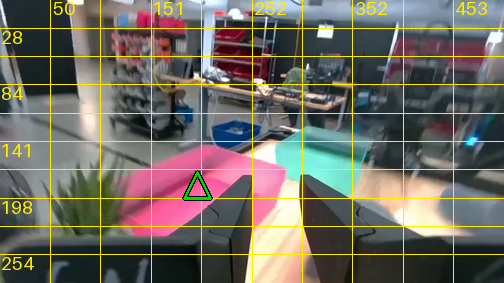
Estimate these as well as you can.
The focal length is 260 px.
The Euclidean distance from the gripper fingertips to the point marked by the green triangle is 41.8 centimeters.
